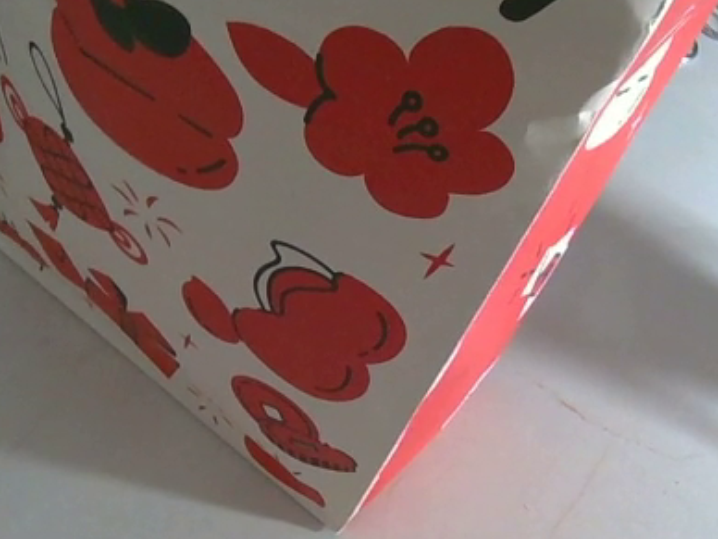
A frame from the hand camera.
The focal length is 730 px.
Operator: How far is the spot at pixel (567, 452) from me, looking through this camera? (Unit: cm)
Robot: roughly 33 cm
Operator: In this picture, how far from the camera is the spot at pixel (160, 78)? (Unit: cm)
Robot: roughly 19 cm
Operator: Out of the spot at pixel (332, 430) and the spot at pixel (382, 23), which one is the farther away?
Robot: the spot at pixel (332, 430)
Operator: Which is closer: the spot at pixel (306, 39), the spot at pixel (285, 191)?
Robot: the spot at pixel (306, 39)
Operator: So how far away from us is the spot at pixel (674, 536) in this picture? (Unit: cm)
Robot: roughly 32 cm
